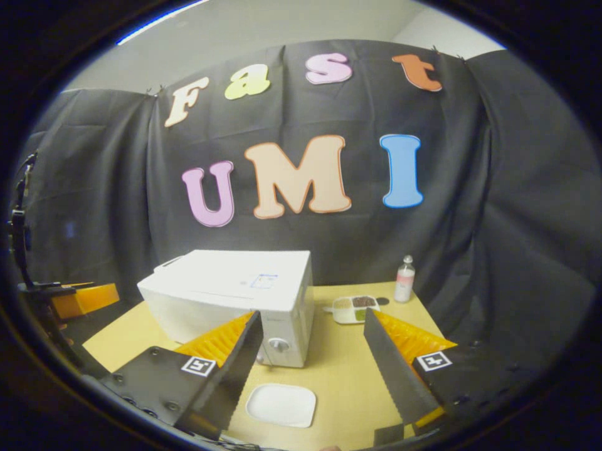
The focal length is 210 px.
camera-nearest of the table at pixel (341,376) and the divided tray at pixel (355,310): The table.
camera depth of pixel (334,342): 46.1 centimetres.
pixel (442,265) observed depth: 66.4 centimetres.
pixel (449,109) depth (from camera): 49.7 centimetres.
viewer distance to the microwave at pixel (234,294): 36.0 centimetres.
